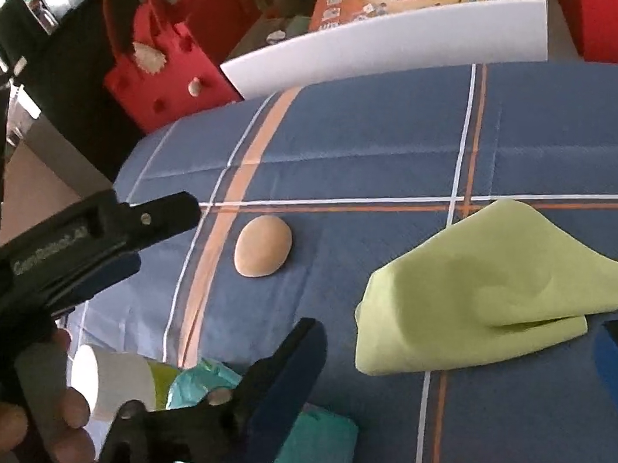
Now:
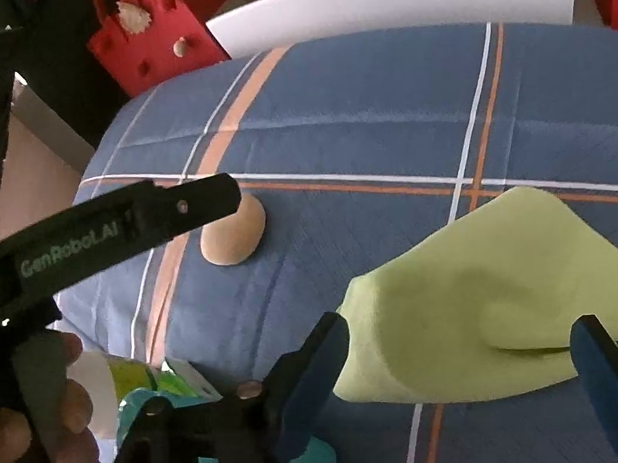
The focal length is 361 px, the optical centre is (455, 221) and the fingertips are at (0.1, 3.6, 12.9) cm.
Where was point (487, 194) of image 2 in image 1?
[476, 208]
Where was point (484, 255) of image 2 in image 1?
[474, 252]
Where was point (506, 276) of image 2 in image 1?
[492, 267]
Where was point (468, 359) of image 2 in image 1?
[465, 329]
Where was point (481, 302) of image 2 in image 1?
[473, 289]
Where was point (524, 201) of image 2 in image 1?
[505, 210]
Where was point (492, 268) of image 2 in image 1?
[481, 262]
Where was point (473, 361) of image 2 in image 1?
[469, 331]
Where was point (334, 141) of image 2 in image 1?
[346, 171]
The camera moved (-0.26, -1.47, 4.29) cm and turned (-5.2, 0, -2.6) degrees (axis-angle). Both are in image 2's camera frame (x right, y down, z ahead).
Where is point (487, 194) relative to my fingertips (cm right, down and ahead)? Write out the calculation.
In image 1: (476, 208)
Lens distortion: small
With the camera's turn undone = (476, 208) rotated by (5.2, 0, 2.6) degrees = (477, 176)
Disparity in y = 176 − 194 = -18 px
Pixels from centre = 176 − 221 = -45 px
Depth = (focal length × move down − pixels from centre × move ahead) / disparity = (361 × (-1.47) − (-45) × 4.29) / (-18) = (-530.67 − (-193.05)) / (-18) = -337.62 / (-18) = 18.8 cm
Right of the camera = (x − centre x) × depth / focal length = (487 − 455) × 18.8 / 361 = 1.7 cm
Down from the camera = (y − centre y) × depth / focal length = (194 − 221) × 18.8 / 361 = -1.4 cm
From the fingertips = (right, down, depth) − fingertips = (1.7, -1.4, 18.8) − (0.1, 3.6, 12.9) = (1.6, -5.0, 5.9) cm
Between the fingers? no
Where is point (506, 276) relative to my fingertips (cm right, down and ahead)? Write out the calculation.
In image 1: (492, 267)
Lens distortion: small
With the camera's turn undone = (492, 267) rotated by (5.2, 0, 2.6) degrees = (490, 236)
Disparity in y = 236 − 276 = -40 px
Pixels from centre = 236 − 221 = 15 px
Depth = (focal length × move down − pixels from centre × move ahead) / disparity = (361 × (-1.47) − 15 × 4.29) / (-40) = (-530.67 − 64.35) / (-40) = -595.02 / (-40) = 14.9 cm
Right of the camera = (x − centre x) × depth / focal length = (506 − 455) × 14.9 / 361 = 2.1 cm
Down from the camera = (y − centre y) × depth / focal length = (276 − 221) × 14.9 / 361 = 2.3 cm
From the fingertips = (right, down, depth) − fingertips = (2.1, 2.3, 14.9) − (0.1, 3.6, 12.9) = (2.0, -1.3, 2.0) cm
Between the fingers? no
